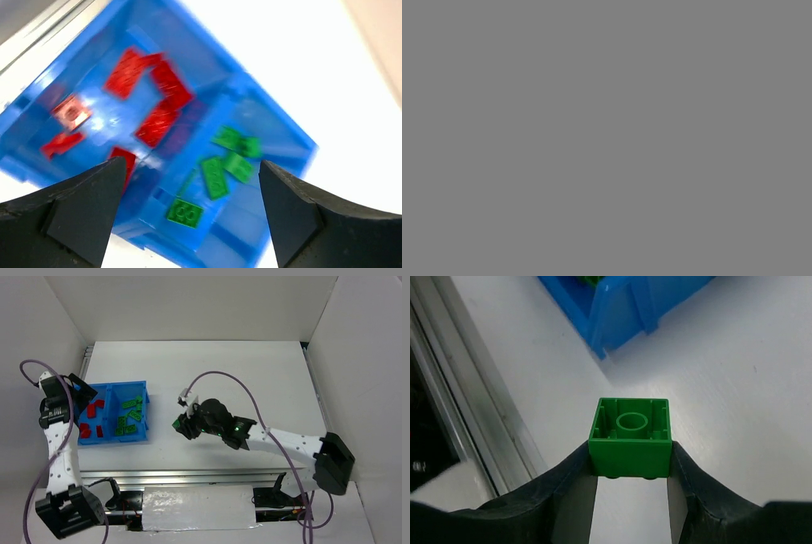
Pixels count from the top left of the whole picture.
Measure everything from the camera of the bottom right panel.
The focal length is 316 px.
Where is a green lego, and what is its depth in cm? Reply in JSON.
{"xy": [629, 437], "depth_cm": 13.4}
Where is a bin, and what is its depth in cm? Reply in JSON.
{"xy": [645, 281], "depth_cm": 26.7}
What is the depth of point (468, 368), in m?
0.381
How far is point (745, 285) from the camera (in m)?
0.346
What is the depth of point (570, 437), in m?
0.335
